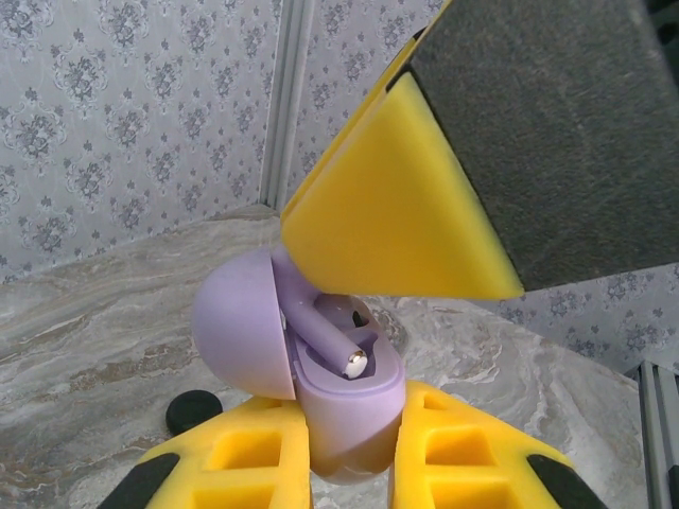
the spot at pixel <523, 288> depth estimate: 6.1 centimetres
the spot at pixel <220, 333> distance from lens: 7.3 centimetres
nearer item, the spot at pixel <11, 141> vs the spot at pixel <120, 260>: The spot at pixel <11, 141>
